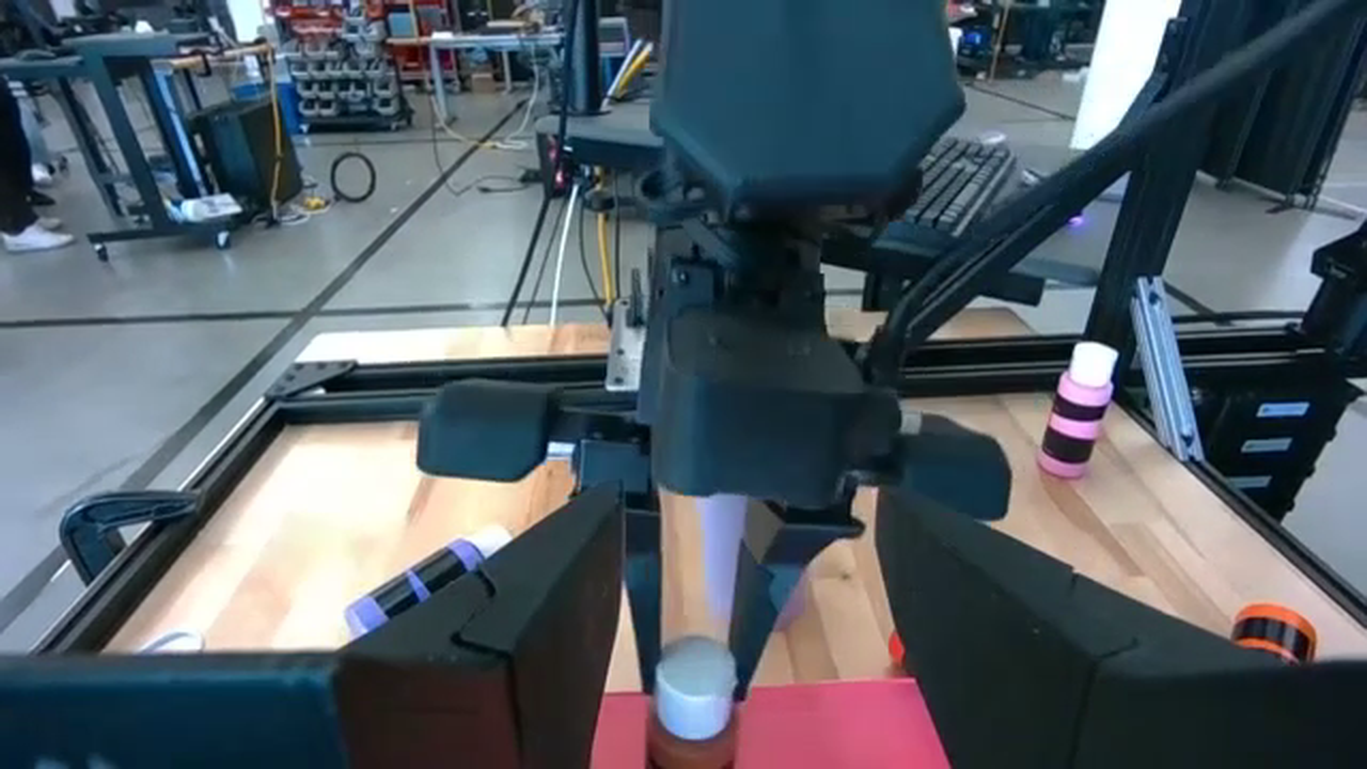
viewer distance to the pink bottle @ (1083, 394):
48.0 centimetres
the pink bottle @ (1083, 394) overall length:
10.0 centimetres
